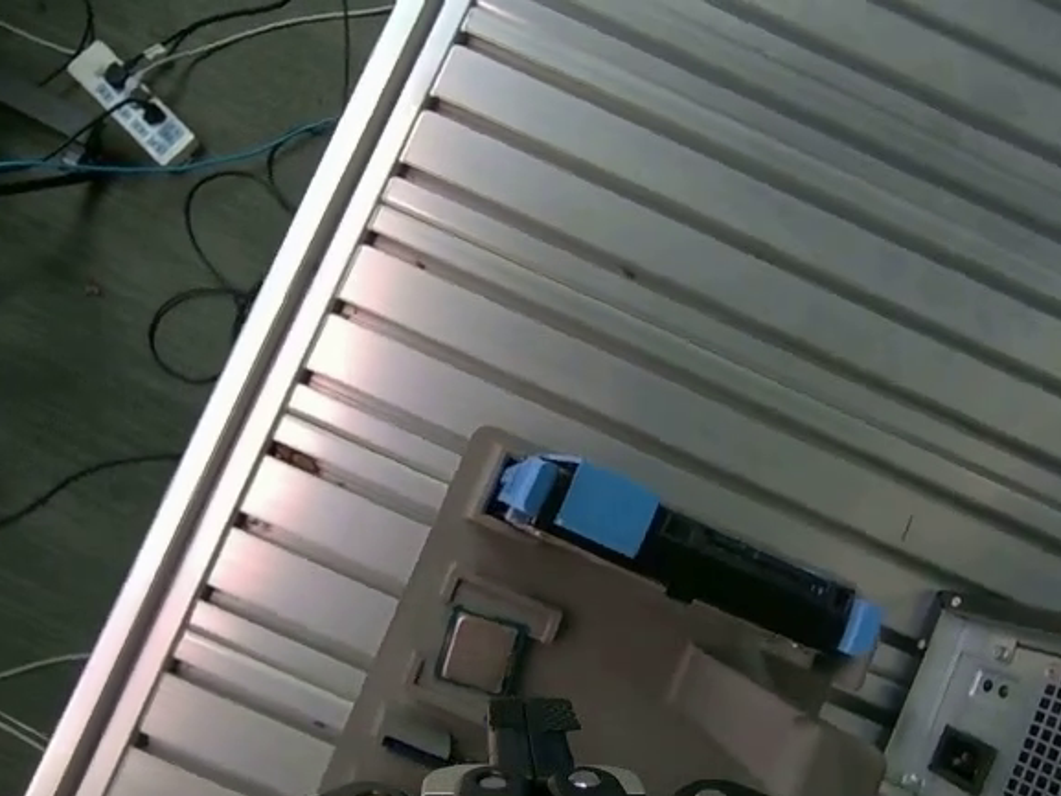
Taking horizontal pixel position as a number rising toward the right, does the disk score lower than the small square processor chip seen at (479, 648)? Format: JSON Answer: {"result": "no"}
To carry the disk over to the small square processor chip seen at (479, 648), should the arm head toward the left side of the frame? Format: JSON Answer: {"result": "yes"}
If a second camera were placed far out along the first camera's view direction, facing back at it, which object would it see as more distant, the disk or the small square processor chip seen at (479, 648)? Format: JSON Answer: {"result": "the disk"}
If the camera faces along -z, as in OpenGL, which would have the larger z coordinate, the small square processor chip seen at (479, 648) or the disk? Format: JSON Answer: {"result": "the disk"}
